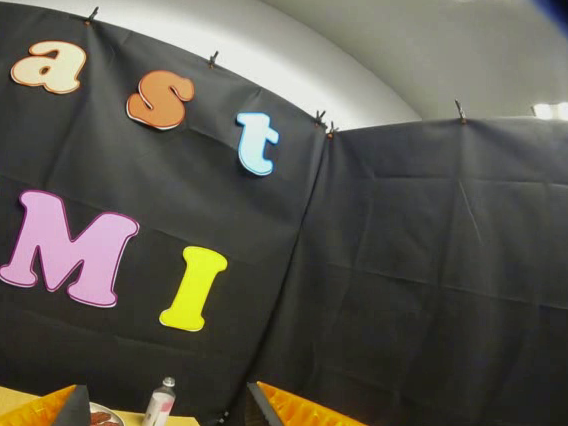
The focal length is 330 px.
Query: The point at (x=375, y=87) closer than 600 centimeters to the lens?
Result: Yep.
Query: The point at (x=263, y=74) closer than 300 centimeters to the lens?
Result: Yep.
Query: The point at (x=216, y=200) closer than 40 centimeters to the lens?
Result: Nope.
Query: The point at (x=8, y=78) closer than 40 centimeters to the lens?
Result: Nope.
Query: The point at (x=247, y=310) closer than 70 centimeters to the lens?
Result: Nope.
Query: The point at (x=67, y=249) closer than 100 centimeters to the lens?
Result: Yep.
